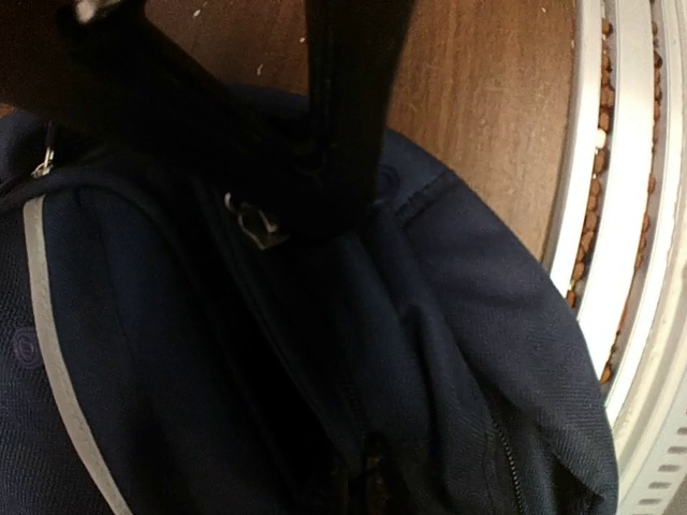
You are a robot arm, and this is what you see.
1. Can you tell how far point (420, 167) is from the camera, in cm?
From where the picture was taken, point (420, 167) is about 12.8 centimeters away.
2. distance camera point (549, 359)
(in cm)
Measured from the camera, point (549, 359) is 11.0 centimeters away.
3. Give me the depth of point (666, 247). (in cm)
The camera sees point (666, 247) at a depth of 11.7 centimeters.
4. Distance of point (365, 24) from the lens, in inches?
Seen from the camera, point (365, 24) lies at a depth of 1.6 inches.
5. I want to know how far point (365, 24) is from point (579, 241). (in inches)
The 3D distance between point (365, 24) and point (579, 241) comes to 4.9 inches.
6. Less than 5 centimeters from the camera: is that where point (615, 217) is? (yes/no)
No
